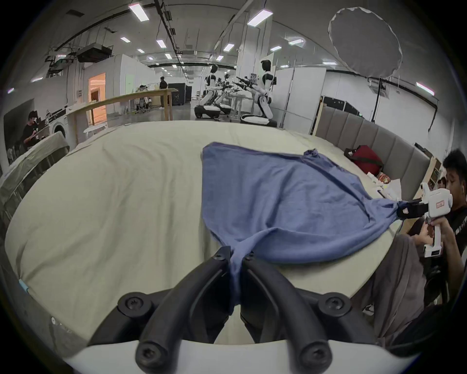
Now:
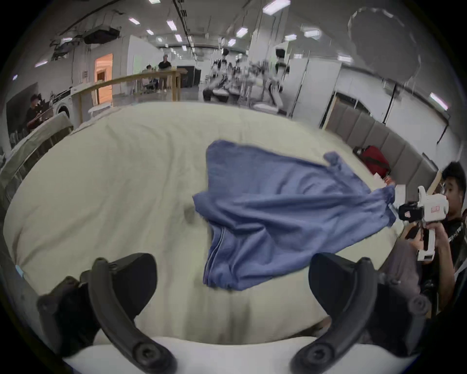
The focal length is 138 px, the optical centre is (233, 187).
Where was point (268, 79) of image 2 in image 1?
[256, 92]
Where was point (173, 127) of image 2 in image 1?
[167, 147]
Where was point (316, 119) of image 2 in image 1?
[306, 126]
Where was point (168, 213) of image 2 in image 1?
[166, 230]
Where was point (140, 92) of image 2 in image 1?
[133, 111]
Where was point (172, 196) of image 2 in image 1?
[169, 214]
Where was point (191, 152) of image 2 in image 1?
[185, 171]
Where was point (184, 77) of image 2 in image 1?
[176, 95]
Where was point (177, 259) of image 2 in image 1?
[176, 273]
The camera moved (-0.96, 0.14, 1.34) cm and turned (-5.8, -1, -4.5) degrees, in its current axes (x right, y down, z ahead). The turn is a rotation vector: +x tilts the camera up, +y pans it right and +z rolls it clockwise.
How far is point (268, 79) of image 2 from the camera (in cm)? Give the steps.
Same point in image 1: (256, 92)
Lens distortion: too large to triangulate
Depth by eye: about 191.2 cm
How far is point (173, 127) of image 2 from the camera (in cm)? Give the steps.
Same point in image 1: (167, 147)
Lens distortion: too large to triangulate
Depth by eye: about 41.8 cm
